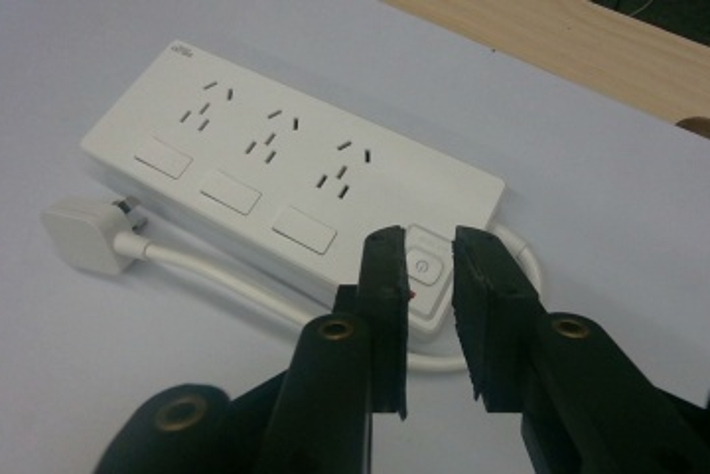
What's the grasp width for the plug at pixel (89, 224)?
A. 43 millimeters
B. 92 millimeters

A

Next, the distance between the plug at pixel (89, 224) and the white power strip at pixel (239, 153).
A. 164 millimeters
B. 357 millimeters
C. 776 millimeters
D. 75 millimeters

D

